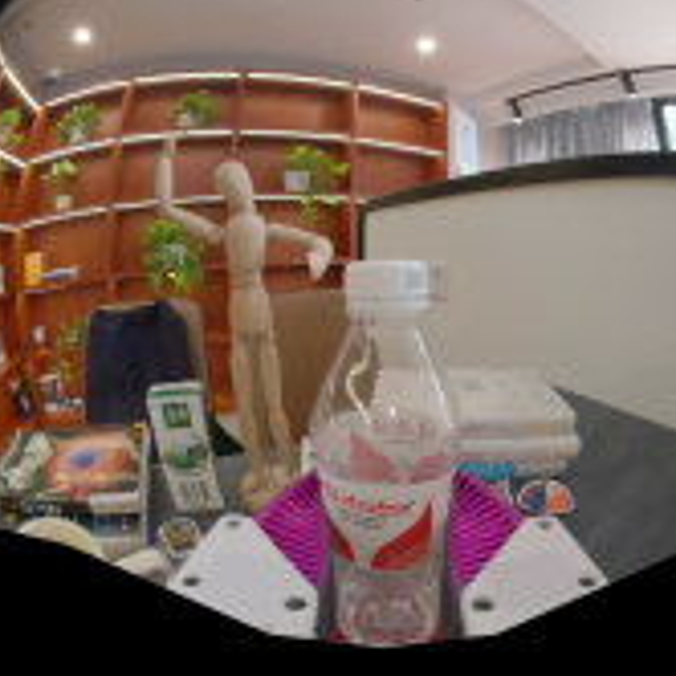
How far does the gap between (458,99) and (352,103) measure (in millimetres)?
948

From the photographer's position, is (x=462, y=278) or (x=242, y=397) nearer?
(x=242, y=397)

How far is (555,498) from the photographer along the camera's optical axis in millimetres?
286

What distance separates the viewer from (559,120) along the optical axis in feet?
6.381

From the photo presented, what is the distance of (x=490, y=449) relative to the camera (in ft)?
1.095

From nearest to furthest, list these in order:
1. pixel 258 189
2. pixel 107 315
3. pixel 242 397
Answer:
pixel 242 397 < pixel 107 315 < pixel 258 189

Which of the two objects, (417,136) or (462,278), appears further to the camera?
(417,136)

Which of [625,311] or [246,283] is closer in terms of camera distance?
[246,283]

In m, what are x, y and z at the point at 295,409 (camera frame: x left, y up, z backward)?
(0.120, -0.195, -0.964)

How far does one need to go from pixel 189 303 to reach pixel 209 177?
1515 mm

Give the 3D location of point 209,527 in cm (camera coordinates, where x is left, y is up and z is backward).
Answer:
(13.0, -18.3, -29.4)

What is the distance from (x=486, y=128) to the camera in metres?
2.428

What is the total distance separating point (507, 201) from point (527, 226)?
3.03 inches

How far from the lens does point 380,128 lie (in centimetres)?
233.7

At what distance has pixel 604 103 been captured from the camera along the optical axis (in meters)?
1.533

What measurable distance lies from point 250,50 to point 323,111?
740 millimetres

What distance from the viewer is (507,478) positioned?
331 mm

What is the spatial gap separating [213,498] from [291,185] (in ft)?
6.668

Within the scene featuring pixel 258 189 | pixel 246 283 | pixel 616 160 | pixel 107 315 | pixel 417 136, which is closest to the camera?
pixel 246 283

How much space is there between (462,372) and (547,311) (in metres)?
0.272

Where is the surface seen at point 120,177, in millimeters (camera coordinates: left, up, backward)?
(1443, 991, -1779)

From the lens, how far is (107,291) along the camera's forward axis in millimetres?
1963

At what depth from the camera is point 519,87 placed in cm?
193.6
